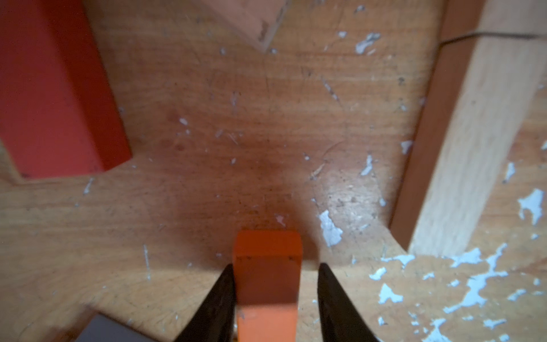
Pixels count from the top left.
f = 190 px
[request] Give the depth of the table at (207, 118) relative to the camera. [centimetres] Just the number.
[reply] 7.5
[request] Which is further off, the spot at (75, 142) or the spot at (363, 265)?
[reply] spot at (363, 265)
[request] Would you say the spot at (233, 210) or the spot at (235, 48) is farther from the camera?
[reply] spot at (233, 210)
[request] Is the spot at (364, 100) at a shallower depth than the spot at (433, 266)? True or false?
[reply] True.
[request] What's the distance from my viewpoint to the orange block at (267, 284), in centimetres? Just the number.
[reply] 8.2
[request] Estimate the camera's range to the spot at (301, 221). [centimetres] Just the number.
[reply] 9.1
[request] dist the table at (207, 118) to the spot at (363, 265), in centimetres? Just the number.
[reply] 10.1
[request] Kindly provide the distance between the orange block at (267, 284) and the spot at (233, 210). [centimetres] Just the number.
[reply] 3.3
